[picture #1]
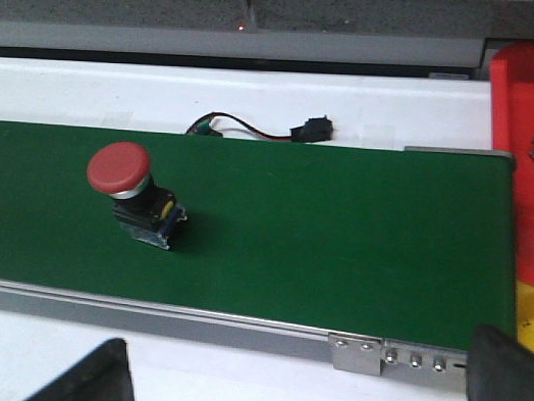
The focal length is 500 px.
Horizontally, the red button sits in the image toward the left.
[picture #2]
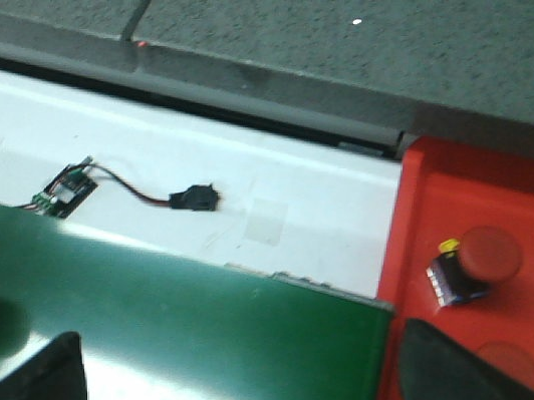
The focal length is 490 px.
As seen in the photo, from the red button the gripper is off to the left.
